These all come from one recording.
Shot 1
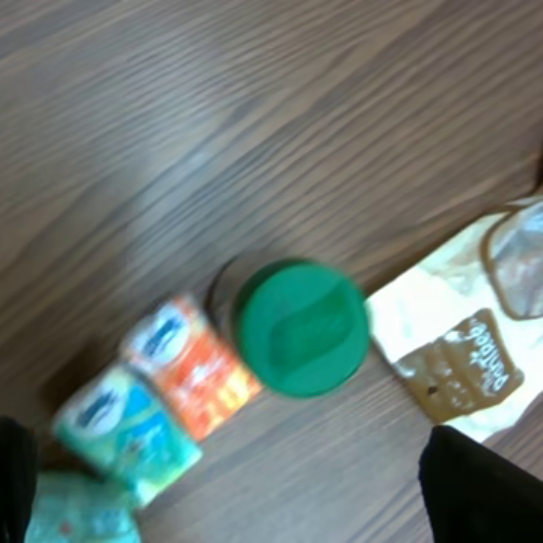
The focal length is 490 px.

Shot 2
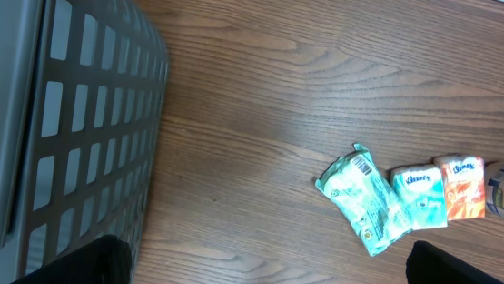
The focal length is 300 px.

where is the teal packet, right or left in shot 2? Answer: right
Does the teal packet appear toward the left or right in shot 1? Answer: left
